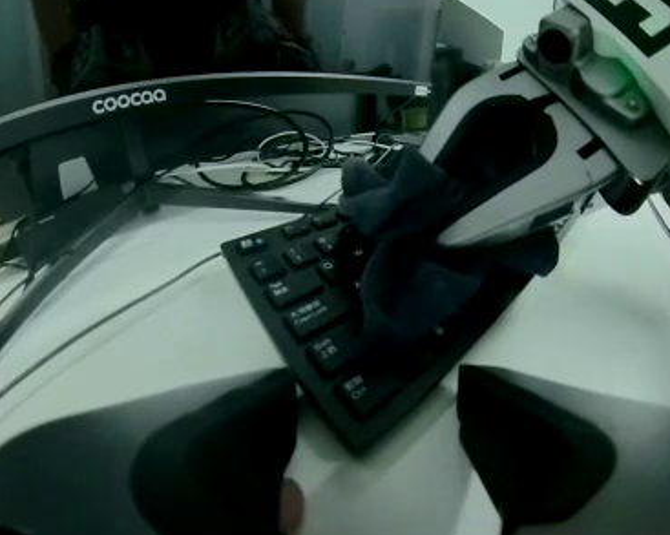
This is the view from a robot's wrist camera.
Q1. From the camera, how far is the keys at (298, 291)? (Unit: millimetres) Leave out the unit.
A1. 130

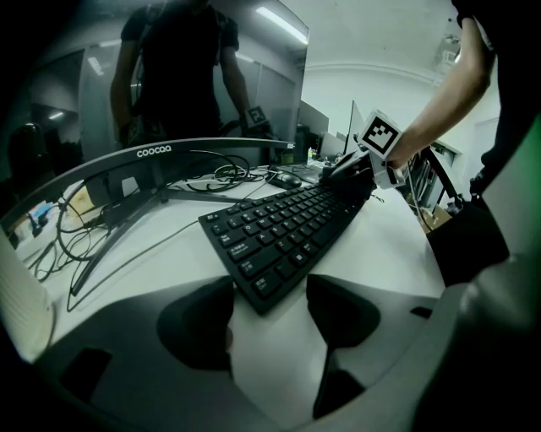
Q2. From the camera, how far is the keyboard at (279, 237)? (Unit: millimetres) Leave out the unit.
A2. 136

